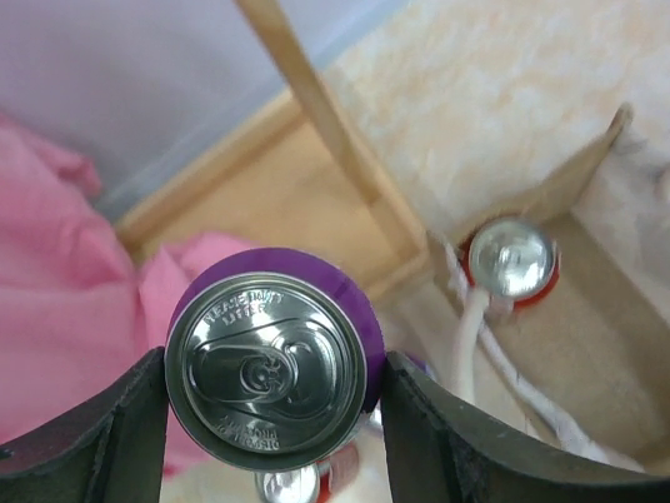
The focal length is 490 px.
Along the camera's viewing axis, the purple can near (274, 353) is 12.6 centimeters out.
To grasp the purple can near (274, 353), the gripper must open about 5.8 centimeters.
